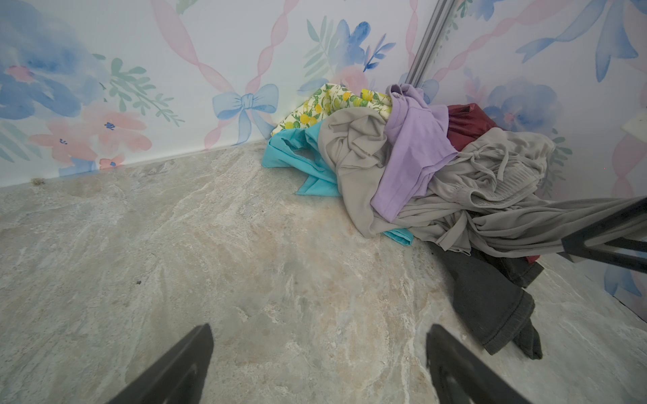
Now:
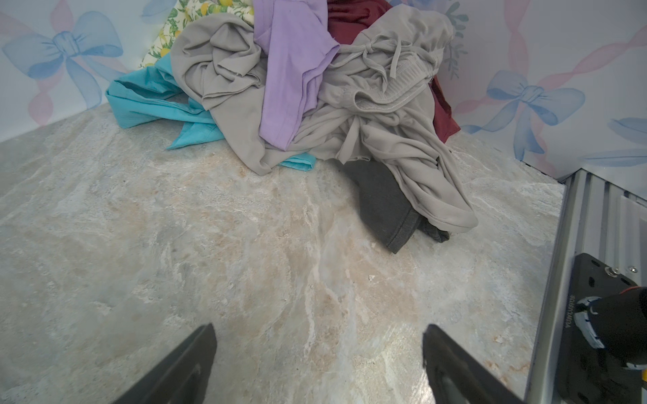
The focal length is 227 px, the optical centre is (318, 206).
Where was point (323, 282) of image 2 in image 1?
[417, 358]
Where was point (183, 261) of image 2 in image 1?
[302, 295]
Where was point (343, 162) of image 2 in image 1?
[444, 249]
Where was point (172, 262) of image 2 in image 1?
[294, 292]
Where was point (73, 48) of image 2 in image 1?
[249, 104]
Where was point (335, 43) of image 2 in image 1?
[454, 150]
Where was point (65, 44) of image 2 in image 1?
[246, 101]
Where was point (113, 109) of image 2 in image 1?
[264, 153]
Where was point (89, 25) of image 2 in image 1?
[266, 92]
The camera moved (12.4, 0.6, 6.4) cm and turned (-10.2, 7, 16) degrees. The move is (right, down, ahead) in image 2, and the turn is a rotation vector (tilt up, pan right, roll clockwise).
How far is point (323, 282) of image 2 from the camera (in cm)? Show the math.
In image 1: (417, 358)
Lens distortion: small, but non-square pixels can throw off triangulation
Depth by eye: about 27.2 cm
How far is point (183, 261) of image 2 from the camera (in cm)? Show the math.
In image 1: (302, 295)
Lens distortion: small
Without the rotation = (302, 295) rotated by (10.2, -7, -16) degrees = (294, 257)
Disparity in x = 294 - 183 = 111 px
Pixels from centre = 294 - 318 = -24 px
Depth = (focal length * move right - pixels from centre * move ahead) / disparity = (227 * 12.4 - (-24) * 6.4) / 111 = (2814.8 - (-153.6)) / 111 = 2968.4 / 111 = 26.7 cm
